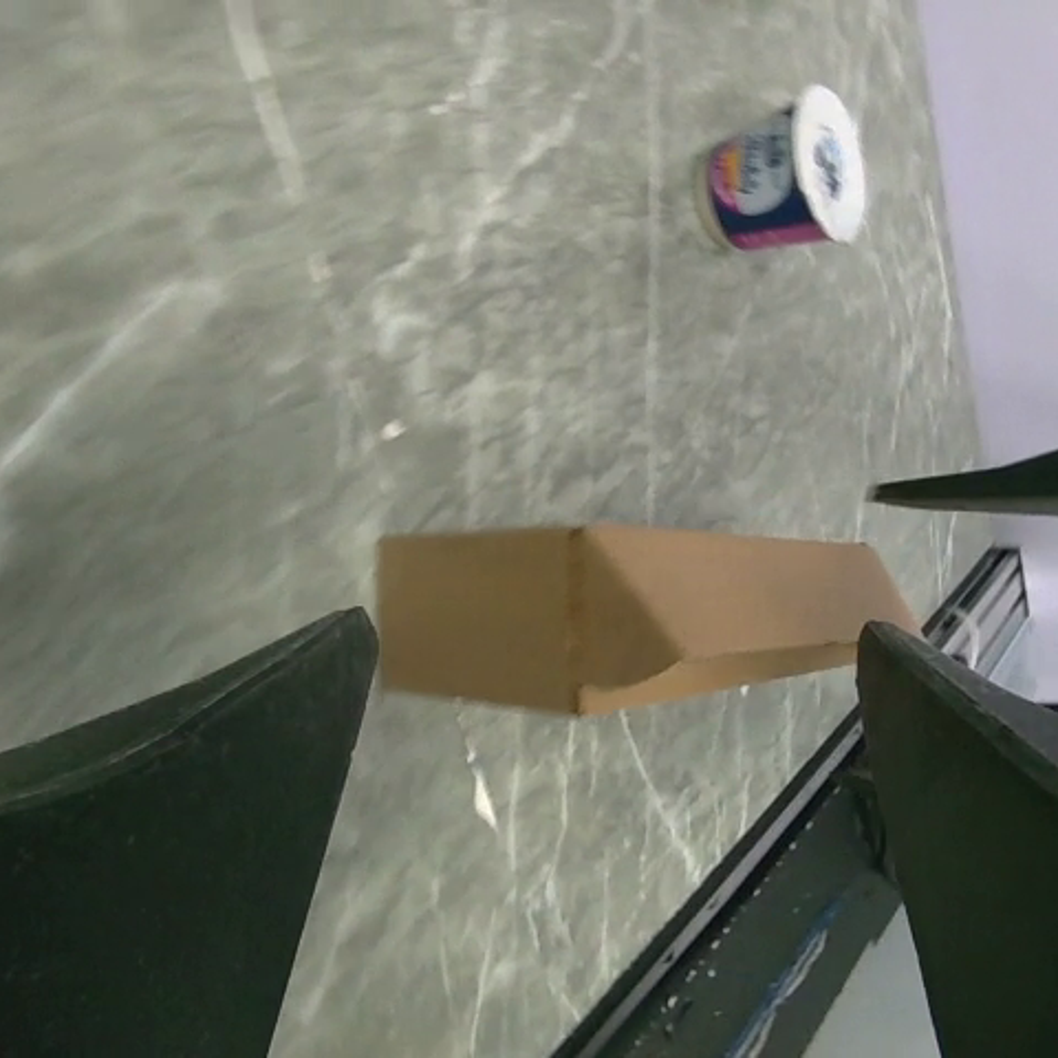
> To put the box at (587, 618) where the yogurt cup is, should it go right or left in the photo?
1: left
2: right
2
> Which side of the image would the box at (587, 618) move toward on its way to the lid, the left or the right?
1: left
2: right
2
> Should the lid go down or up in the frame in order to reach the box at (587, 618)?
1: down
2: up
1
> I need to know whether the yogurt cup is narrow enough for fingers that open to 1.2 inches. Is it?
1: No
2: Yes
1
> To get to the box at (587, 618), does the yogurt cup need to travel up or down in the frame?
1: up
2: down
2
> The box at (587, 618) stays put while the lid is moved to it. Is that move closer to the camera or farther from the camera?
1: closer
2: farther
1
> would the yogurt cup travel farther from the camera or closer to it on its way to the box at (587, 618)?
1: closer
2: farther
1
